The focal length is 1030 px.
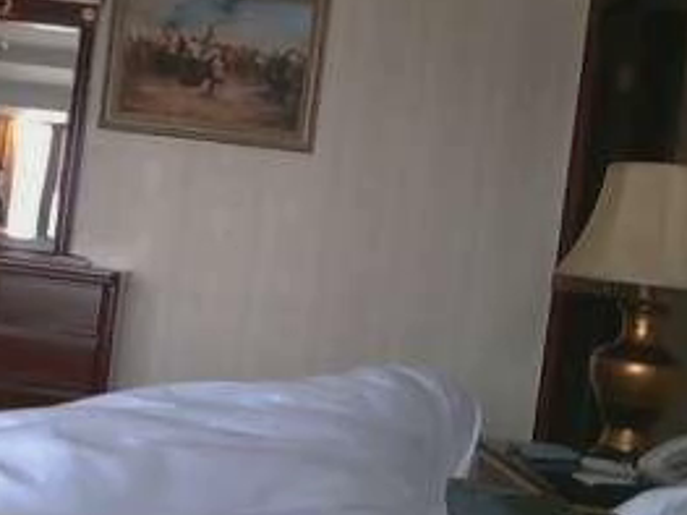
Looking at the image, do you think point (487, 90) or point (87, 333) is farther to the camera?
point (487, 90)

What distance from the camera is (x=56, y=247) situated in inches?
139.56

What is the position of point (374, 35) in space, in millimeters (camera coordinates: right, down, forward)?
(99, -791, 3745)

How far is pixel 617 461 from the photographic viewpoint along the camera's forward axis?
2478mm

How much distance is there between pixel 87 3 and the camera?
3521 millimetres

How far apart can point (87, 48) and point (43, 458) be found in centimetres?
303.6

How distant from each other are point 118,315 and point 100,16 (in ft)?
3.50

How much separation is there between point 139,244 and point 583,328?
154.7 cm

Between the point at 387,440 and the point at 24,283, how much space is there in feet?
6.96

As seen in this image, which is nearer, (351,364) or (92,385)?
(92,385)

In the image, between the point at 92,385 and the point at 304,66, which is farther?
the point at 304,66

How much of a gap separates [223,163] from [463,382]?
1.16 m

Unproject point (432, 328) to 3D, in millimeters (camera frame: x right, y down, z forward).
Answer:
(300, 249, 3784)

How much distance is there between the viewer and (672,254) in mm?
2473

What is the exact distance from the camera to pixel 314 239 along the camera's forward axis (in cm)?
372.0

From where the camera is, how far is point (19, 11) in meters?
3.52

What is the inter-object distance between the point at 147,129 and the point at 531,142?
1.36 meters

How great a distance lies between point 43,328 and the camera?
3.15m

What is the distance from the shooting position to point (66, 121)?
3.55 m

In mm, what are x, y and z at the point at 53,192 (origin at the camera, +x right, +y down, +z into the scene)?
(-1027, -235, 3551)

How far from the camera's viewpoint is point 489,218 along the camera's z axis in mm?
3812
